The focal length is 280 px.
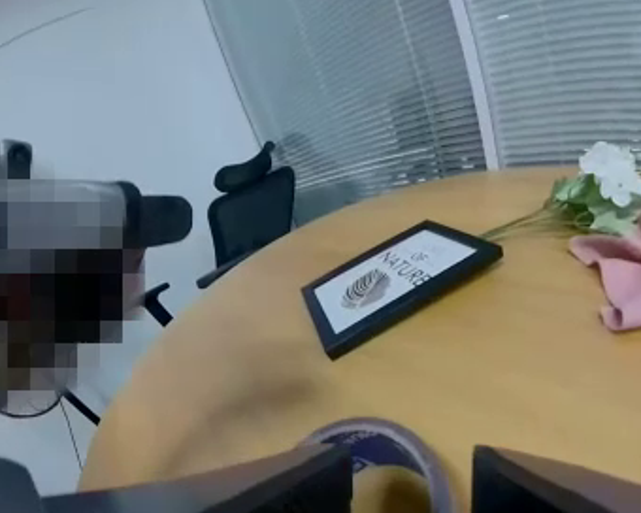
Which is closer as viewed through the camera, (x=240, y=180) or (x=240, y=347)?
(x=240, y=347)

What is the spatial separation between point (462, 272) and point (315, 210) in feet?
3.774

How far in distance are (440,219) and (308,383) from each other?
0.334 m

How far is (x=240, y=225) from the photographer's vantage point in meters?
1.290

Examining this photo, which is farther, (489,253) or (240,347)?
(240,347)

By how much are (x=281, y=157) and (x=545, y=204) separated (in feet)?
4.002

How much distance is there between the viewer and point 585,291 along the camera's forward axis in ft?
0.561

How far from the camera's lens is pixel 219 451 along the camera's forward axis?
20.6cm

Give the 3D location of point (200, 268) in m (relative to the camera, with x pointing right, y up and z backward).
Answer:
(-0.591, -0.048, -1.441)

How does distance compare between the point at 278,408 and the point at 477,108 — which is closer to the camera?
the point at 278,408

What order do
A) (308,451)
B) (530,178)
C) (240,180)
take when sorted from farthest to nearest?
(240,180)
(530,178)
(308,451)

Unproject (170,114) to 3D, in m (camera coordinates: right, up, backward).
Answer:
(-0.707, 0.655, -1.293)

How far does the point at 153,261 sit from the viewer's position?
134.9 cm

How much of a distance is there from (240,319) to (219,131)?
123.7 cm

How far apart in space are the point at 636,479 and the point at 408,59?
2.957 ft

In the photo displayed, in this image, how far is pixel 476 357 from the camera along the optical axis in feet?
0.569

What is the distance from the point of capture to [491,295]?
0.225m

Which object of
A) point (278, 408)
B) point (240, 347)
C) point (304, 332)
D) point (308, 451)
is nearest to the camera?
point (308, 451)

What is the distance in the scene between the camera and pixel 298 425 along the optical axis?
0.195 m

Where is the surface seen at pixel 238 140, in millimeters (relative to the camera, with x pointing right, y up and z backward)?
(-406, 555, -1408)

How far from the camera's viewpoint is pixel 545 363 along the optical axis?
13.9cm

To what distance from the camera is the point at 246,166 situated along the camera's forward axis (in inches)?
50.25

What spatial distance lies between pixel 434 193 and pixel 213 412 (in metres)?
0.556
